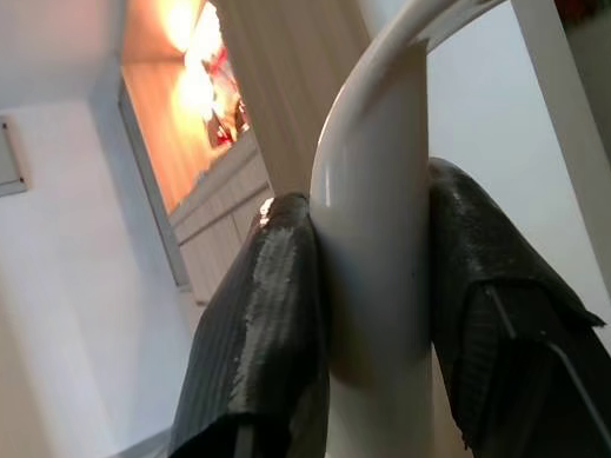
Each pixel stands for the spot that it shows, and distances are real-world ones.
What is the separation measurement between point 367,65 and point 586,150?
988 millimetres

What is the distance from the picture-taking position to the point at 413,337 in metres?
0.08

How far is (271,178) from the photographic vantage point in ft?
3.49

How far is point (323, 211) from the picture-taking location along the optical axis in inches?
3.00

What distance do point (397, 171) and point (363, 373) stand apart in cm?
3.6

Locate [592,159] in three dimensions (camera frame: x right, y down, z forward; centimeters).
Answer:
(55.3, -13.4, 89.4)

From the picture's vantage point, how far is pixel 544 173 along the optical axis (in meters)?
0.90

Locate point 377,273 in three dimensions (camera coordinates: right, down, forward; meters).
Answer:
(0.011, 0.007, 0.076)

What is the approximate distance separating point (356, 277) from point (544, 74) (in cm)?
98.8

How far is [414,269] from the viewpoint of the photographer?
7.6 centimetres

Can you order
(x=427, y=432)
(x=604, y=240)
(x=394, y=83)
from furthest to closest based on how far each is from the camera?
(x=604, y=240)
(x=427, y=432)
(x=394, y=83)

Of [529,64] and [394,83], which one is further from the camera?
[529,64]

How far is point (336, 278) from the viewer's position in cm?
7.7

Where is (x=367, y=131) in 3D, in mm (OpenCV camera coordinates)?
(9, -15, 70)

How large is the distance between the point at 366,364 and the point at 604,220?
3.161 feet

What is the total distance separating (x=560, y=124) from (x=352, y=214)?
968mm

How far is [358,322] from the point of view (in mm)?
79

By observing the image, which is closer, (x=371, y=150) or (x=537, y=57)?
(x=371, y=150)

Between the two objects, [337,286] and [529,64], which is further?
[529,64]

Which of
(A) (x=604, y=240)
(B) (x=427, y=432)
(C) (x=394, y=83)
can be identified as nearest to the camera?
(C) (x=394, y=83)

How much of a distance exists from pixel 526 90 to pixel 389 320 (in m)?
0.97

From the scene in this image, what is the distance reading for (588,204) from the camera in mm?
868

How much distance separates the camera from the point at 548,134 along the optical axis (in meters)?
0.89
